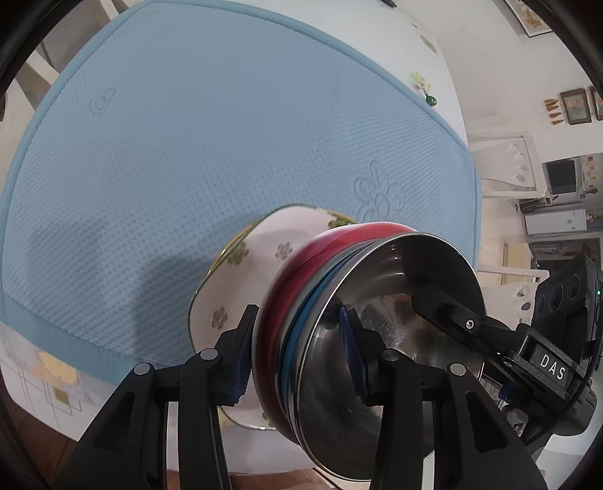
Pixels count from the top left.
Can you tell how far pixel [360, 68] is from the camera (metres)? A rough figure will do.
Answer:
0.27 m
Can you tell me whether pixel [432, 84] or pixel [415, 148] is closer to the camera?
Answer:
pixel [415, 148]
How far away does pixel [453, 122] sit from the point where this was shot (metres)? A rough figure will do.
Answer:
0.40 m
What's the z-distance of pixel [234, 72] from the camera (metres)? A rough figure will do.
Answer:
0.19 m
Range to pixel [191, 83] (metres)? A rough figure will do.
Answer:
0.17 m
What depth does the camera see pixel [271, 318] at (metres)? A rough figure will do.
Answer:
0.10 m
